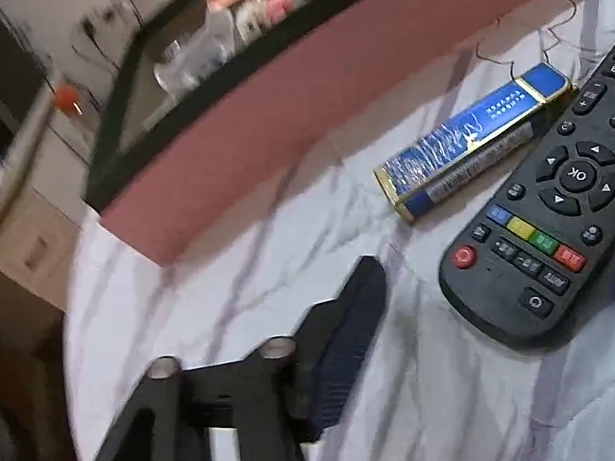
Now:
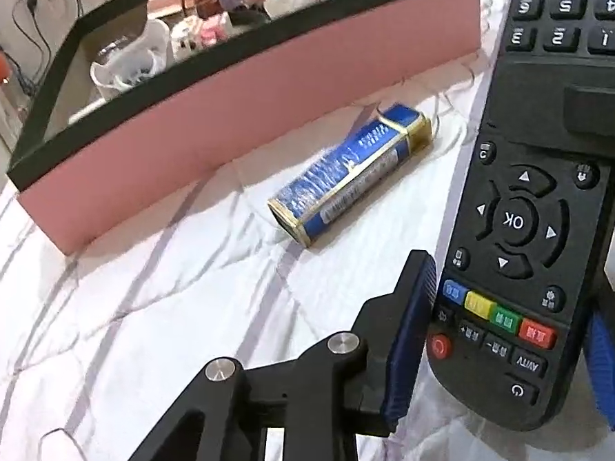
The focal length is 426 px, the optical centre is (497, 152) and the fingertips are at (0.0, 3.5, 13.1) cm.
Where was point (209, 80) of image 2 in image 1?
[283, 56]
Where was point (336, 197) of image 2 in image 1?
[448, 174]
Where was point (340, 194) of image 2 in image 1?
[454, 171]
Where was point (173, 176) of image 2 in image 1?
[261, 163]
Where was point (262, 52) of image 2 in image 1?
[336, 15]
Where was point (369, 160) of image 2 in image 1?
[495, 133]
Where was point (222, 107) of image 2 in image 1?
[302, 81]
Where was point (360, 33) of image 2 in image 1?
out of view
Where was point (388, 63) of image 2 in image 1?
[476, 5]
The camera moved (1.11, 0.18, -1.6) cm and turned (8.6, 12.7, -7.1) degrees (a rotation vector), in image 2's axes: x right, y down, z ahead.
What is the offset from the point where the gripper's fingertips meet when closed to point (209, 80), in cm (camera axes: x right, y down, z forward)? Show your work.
Match in image 1: (283, 56)
Lens distortion: too large to triangulate
Depth by eye ≈ 15.9 cm
Right of the camera ≈ -13.1 cm
Down from the camera ≈ -3.2 cm
From the fingertips = (right, down, depth) - fingertips = (-13.1, -3.2, 15.9) - (0.0, 3.5, 13.1) = (-13.1, -6.7, 2.8) cm
Is that point where the fingertips would close? no
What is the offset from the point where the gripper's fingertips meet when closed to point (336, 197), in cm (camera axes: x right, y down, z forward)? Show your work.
Match in image 1: (448, 174)
Lens distortion: too large to triangulate
Depth by eye ≈ 15.7 cm
Right of the camera ≈ -6.3 cm
Down from the camera ≈ 1.8 cm
From the fingertips = (right, down, depth) - fingertips = (-6.3, 1.8, 15.7) - (0.0, 3.5, 13.1) = (-6.3, -1.7, 2.6) cm
Is that point where the fingertips would close? no
